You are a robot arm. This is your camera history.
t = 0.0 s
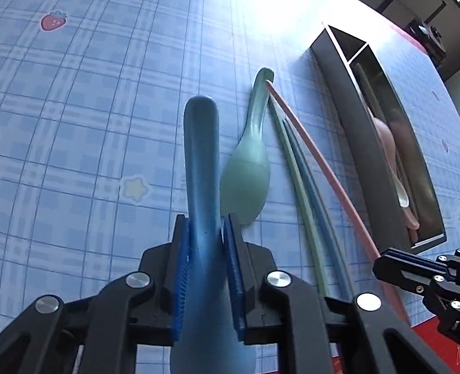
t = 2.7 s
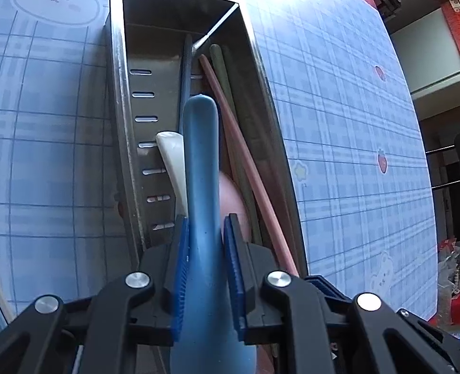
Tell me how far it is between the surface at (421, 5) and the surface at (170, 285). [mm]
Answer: Around 2119 mm.
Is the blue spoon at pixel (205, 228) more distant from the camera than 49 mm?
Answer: Yes.
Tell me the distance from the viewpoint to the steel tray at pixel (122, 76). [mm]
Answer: Around 120 mm.
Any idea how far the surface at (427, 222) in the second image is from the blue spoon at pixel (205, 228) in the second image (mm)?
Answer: Around 438 mm.
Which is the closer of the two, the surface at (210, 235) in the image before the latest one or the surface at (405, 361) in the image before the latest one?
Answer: The surface at (405, 361) in the image before the latest one.
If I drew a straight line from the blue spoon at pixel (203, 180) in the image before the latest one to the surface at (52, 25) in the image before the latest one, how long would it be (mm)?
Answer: Around 212 mm.
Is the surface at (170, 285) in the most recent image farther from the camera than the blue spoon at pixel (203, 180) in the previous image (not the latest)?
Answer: No.
